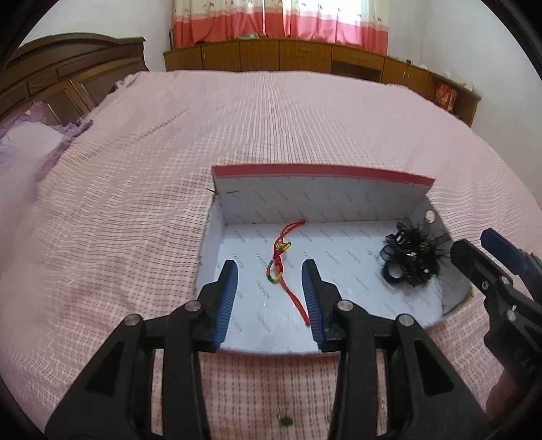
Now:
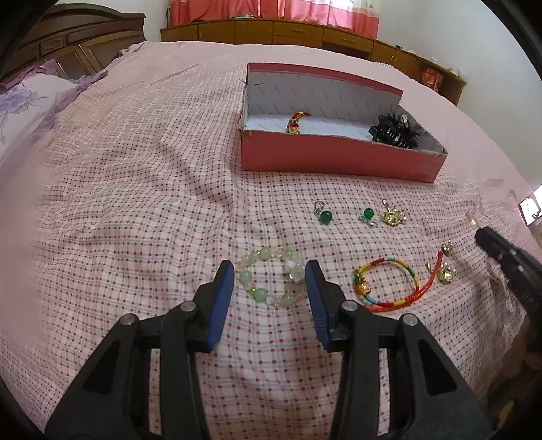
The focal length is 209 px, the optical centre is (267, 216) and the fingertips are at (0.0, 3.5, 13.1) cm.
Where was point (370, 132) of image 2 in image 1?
[383, 249]
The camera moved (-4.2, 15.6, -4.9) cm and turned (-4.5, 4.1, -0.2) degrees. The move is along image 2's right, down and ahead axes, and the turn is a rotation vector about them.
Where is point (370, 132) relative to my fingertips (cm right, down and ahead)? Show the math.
Same point in image 1: (383, 249)
Lens distortion: too large to triangulate
Depth ≈ 27.3 cm
Right of the camera ≈ 15.8 cm
Down from the camera ≈ -12.8 cm
From the fingertips = (right, down, depth) - fingertips = (15.8, -12.8, 27.3) - (0.0, 3.5, 13.1) = (15.8, -16.3, 14.2) cm
Is that point where the fingertips would close? no
